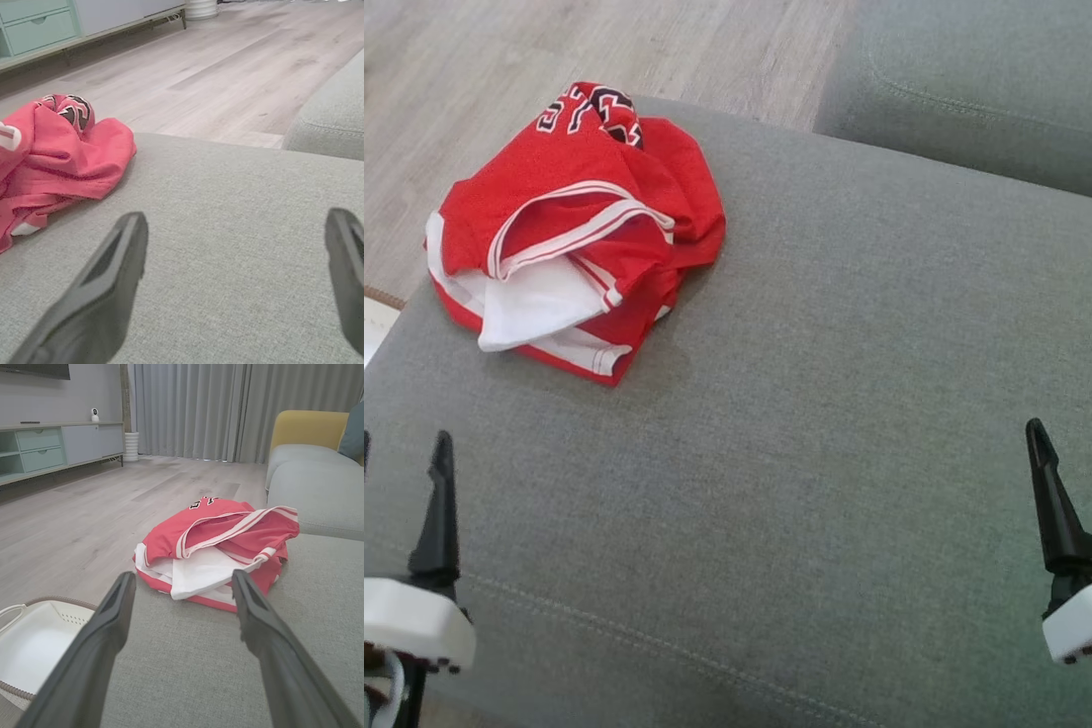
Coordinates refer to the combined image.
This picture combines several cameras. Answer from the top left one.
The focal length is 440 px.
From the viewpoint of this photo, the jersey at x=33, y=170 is 416mm away.
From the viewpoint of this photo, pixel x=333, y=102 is 645mm away.
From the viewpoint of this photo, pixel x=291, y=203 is 370mm away.
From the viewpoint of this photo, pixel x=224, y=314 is 273mm away.
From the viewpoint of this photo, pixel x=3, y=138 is 362mm away.
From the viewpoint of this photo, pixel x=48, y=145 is 429mm away.
